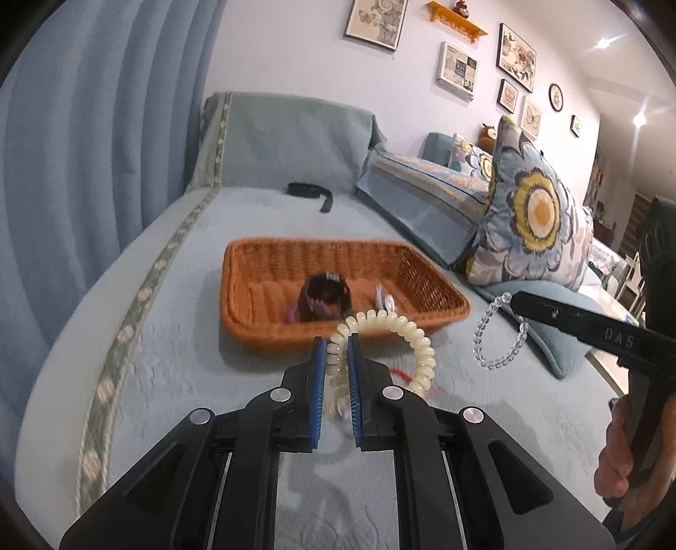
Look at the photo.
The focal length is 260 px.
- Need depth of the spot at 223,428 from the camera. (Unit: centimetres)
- Approx. 6.1 centimetres
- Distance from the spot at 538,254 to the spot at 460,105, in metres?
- Approx. 1.349 metres
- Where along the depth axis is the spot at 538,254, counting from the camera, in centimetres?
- Approx. 44.5 centimetres
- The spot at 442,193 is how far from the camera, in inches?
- Approx. 26.4 inches
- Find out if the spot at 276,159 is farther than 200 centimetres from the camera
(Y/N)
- N
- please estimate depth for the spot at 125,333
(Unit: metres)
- Approx. 0.231 metres
